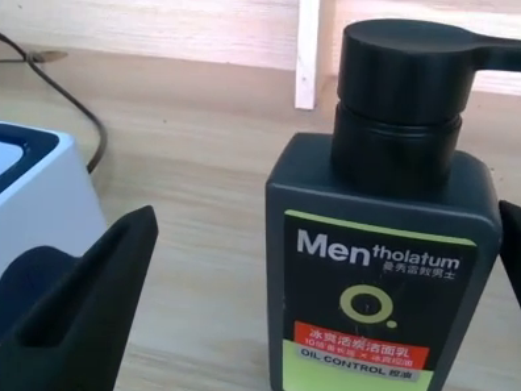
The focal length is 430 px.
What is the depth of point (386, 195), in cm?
11.2
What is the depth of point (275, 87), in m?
0.423
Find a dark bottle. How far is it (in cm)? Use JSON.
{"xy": [384, 221], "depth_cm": 11.3}
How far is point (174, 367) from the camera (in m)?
0.196
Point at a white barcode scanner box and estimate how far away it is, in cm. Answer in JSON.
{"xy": [11, 194], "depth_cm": 16.7}
